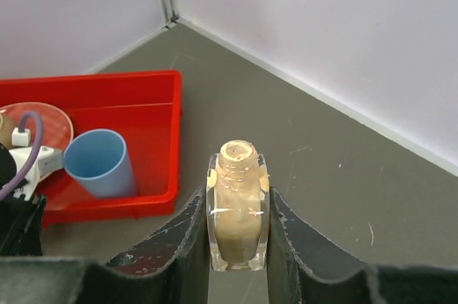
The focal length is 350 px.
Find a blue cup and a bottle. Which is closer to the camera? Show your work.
Blue cup: pixel (95, 157), depth ≈ 53.3 cm
Bottle: pixel (238, 178), depth ≈ 11.3 cm
Compare the depths: 11.3 < 53.3
Answer: bottle
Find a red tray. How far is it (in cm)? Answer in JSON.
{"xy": [136, 104], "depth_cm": 72.1}
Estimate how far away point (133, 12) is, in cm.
87.3
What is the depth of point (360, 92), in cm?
70.1
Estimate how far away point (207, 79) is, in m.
0.781
